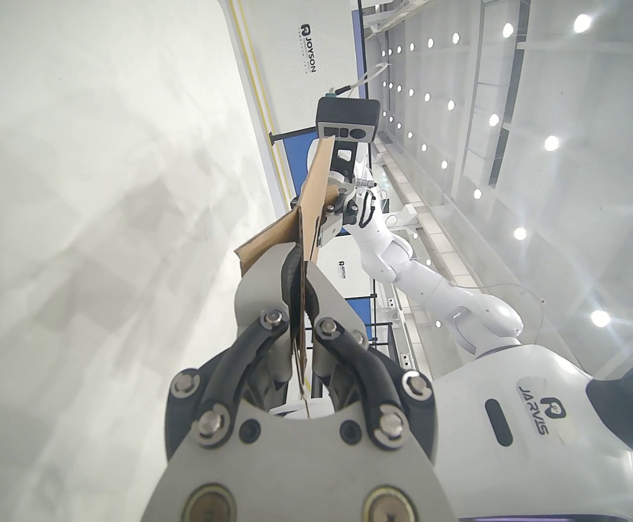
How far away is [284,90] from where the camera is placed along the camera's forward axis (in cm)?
245.0

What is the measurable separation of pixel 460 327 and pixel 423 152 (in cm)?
703.4

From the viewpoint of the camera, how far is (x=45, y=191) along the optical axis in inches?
5.33

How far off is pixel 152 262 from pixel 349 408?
0.226 meters

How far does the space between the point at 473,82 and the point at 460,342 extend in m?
5.940

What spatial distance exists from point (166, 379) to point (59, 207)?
0.558 ft

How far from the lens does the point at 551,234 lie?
335.9 centimetres

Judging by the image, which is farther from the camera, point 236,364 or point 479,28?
point 479,28

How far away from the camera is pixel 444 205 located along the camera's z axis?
18.894 feet

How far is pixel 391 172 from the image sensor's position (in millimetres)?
6619

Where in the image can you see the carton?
(309, 207)

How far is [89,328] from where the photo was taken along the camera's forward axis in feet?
0.515

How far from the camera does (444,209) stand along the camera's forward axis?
5726 mm

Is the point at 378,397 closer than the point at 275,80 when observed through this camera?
Yes

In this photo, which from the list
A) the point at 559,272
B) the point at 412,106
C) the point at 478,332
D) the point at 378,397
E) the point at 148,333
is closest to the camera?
the point at 378,397

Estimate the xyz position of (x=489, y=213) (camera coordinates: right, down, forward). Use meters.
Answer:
(3.683, -1.025, 4.504)

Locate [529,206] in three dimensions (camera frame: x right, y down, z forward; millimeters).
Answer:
(3723, -959, 3661)

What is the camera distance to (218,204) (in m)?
0.355
